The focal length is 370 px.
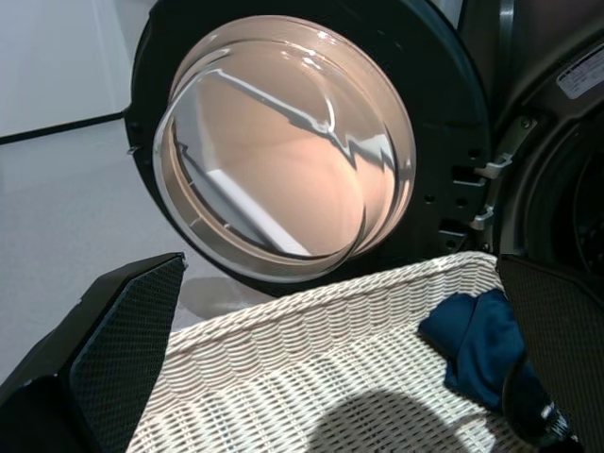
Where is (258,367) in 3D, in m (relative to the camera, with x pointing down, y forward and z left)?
(0.118, 0.317, 0.037)

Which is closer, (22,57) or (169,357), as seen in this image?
(169,357)

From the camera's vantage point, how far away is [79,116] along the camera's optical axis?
1625 millimetres

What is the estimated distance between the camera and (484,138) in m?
0.34

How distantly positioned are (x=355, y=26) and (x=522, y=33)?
0.468 ft

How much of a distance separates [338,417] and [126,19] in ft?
5.15

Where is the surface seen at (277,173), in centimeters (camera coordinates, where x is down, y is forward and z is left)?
(-6.0, 39.0, 2.4)

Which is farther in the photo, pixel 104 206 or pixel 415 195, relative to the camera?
pixel 104 206

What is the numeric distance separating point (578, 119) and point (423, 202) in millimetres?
149

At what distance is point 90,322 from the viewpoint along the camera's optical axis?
69 mm

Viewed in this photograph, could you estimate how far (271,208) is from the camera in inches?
16.34

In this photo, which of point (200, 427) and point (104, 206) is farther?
point (104, 206)

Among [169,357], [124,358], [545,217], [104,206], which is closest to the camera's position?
[124,358]

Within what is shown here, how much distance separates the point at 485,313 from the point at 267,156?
263 millimetres

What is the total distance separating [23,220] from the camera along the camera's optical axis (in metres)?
1.07

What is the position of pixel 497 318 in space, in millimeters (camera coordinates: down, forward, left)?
(82, 340, -182)

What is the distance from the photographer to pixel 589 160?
319mm

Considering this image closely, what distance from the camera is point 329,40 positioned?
32.7 cm

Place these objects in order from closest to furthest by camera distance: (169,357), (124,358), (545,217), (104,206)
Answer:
(124,358) < (169,357) < (545,217) < (104,206)

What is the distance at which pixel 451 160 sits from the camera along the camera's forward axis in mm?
359

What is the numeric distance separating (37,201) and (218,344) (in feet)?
3.79

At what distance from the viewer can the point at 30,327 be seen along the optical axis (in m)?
0.76

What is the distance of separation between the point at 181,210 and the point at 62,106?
5.013 ft
